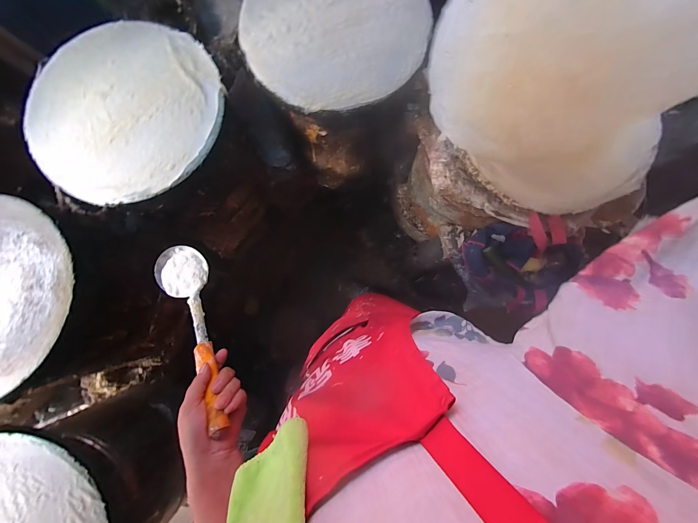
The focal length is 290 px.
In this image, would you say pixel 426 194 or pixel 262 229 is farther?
pixel 262 229

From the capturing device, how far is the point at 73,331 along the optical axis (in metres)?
0.53

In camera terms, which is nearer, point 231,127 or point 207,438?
point 207,438

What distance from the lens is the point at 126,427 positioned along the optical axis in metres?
0.63

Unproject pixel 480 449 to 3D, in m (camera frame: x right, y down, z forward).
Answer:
(0.081, 0.116, 0.181)

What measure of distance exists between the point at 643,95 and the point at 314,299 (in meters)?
1.22

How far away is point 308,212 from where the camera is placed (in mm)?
1295

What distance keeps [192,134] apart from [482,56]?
0.51 metres

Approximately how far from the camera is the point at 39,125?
0.57m

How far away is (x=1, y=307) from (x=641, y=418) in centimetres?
83.2

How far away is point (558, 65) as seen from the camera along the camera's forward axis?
0.34 meters

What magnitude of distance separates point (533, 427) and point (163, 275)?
617 millimetres

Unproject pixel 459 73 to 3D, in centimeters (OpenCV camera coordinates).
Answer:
(17.2, -29.4, 45.9)

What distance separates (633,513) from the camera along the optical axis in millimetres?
132

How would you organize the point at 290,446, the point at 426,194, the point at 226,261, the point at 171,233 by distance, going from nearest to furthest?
1. the point at 290,446
2. the point at 426,194
3. the point at 171,233
4. the point at 226,261

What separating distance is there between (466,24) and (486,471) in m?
0.56

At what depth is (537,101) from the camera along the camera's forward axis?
369mm

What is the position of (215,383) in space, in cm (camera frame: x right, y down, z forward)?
(-18.0, 16.5, 39.6)

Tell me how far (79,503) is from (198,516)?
0.33 metres

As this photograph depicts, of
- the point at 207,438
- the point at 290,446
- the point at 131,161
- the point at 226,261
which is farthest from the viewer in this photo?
the point at 226,261

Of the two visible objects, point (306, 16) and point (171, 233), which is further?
point (171, 233)

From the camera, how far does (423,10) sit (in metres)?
0.59

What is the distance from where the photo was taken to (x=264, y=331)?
51.32 inches
